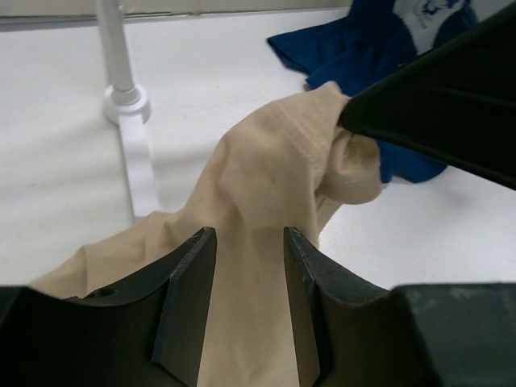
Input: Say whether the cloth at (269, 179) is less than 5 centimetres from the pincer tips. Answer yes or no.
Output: yes
